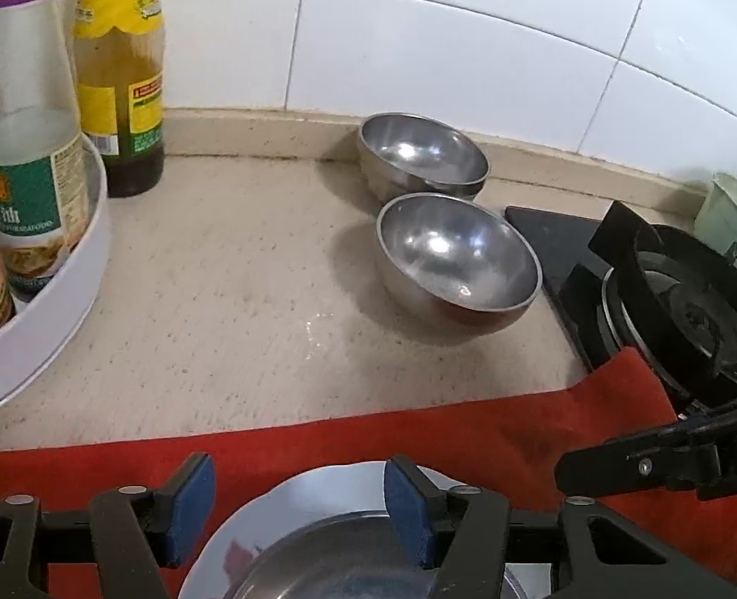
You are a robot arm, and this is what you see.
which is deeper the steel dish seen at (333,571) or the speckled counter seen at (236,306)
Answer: The speckled counter
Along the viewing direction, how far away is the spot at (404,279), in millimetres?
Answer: 288 mm
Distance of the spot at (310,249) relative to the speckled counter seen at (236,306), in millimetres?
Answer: 75 mm
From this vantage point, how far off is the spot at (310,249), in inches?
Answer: 14 in
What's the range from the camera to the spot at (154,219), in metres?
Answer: 0.34 m
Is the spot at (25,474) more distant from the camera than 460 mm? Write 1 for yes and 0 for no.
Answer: 0
